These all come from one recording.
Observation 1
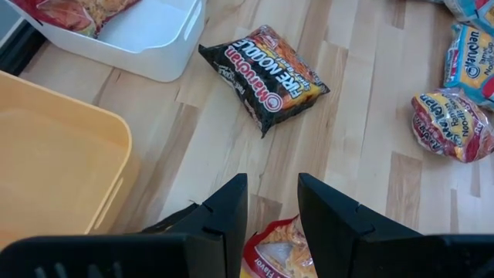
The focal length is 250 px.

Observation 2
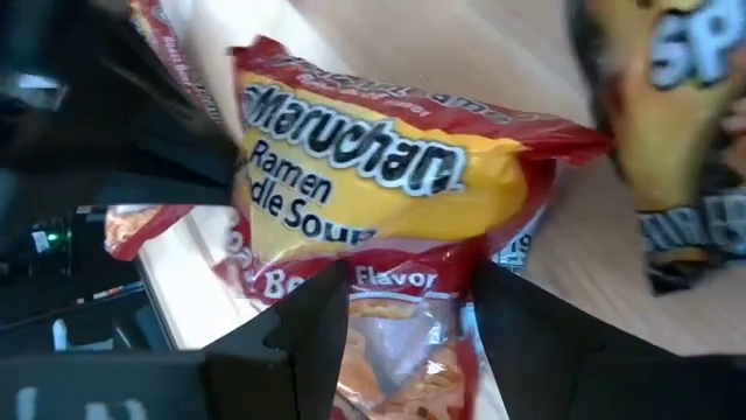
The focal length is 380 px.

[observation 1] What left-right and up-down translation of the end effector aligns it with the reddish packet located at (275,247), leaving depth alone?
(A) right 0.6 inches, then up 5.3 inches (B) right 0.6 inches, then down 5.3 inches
(B)
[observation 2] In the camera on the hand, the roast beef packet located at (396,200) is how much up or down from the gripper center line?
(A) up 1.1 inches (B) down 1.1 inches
(A)
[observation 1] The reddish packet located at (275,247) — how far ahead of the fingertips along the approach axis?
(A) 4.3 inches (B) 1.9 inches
(A)
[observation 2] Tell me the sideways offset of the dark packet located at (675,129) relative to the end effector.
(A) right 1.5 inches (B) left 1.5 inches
(A)
